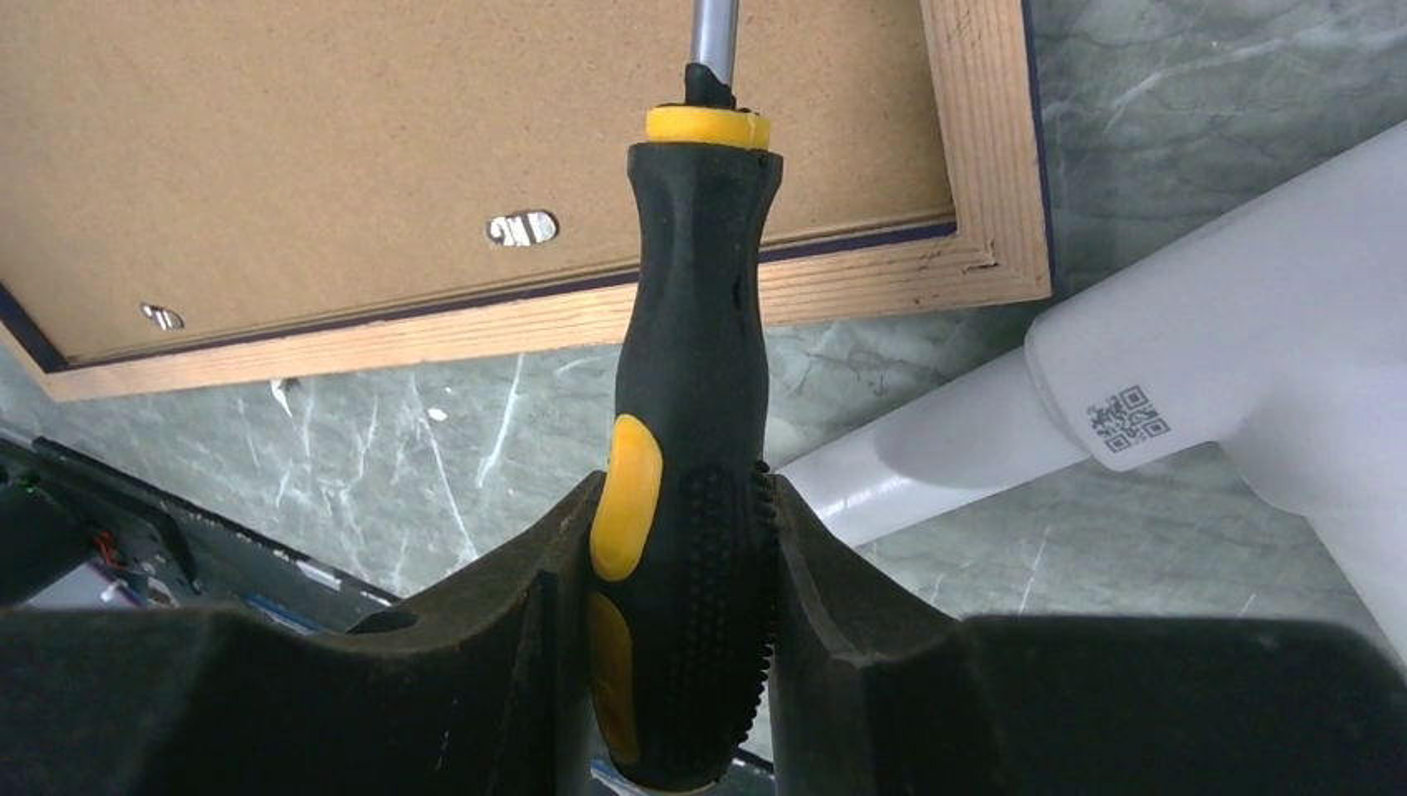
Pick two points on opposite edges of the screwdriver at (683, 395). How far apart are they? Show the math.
Real span ≈ 2.3 cm
Edges: (616, 393), (767, 398)
Span in the image = √((767 − 616)² + (398 − 393)²) = 151 px
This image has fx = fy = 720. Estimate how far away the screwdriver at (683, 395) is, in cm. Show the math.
Distance = focal length × real span / span in the image = 720 × 2.3 / 151 = 11.0 cm
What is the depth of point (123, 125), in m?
0.224
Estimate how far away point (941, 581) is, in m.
0.204
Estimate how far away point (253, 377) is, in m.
0.257
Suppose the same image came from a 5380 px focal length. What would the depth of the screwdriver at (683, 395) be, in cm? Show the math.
Distance = focal length × real span / span in the image = 5380 × 2.3 / 151 = 81.9 cm
